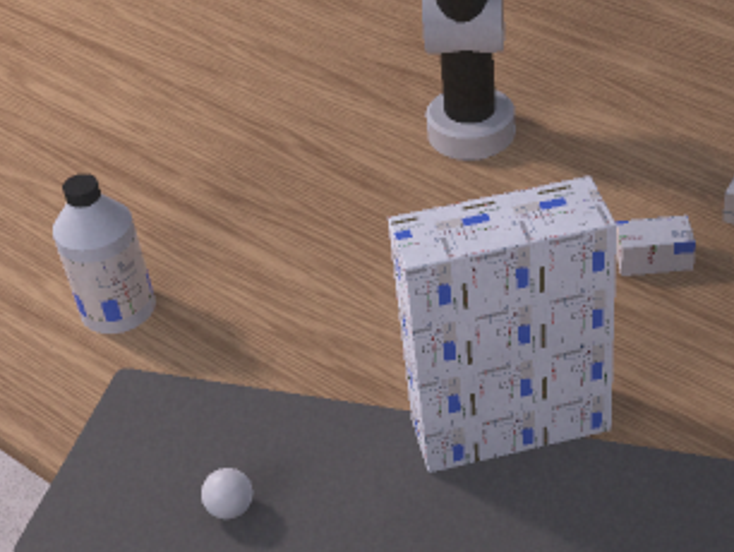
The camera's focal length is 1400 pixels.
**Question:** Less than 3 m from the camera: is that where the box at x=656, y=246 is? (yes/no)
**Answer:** yes

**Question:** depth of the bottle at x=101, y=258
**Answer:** approximately 1.23 m

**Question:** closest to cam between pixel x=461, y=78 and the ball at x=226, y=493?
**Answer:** the ball at x=226, y=493

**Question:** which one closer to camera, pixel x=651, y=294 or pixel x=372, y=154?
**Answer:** pixel x=651, y=294

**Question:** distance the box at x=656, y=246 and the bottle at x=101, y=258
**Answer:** approximately 0.49 m

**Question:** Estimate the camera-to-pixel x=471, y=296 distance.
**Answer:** approximately 1.00 m

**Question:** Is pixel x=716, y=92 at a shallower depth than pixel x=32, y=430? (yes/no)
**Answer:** no

